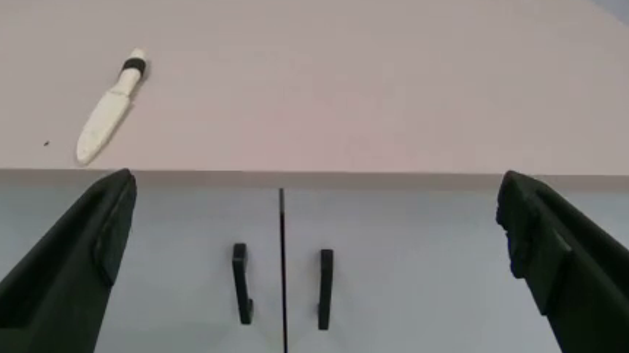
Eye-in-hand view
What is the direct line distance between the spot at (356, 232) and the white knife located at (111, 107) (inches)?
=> 9.6 in
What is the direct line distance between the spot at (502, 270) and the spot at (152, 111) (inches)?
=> 13.8 in
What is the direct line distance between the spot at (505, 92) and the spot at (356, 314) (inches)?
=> 10.5 in
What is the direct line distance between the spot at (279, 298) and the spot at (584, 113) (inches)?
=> 13.2 in
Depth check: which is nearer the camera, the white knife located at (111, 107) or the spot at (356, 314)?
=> the white knife located at (111, 107)
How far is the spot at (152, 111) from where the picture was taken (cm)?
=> 42.5 cm
